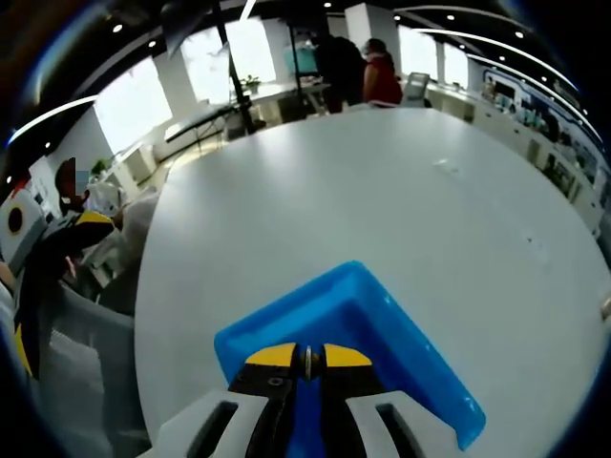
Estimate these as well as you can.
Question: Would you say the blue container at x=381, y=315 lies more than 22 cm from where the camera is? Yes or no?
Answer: No

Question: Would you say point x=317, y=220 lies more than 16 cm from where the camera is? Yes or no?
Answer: Yes

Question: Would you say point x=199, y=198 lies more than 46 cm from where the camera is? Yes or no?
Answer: No

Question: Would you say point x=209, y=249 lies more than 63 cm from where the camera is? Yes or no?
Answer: No

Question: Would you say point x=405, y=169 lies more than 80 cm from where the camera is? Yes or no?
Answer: No

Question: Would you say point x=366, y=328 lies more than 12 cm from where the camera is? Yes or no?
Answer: Yes

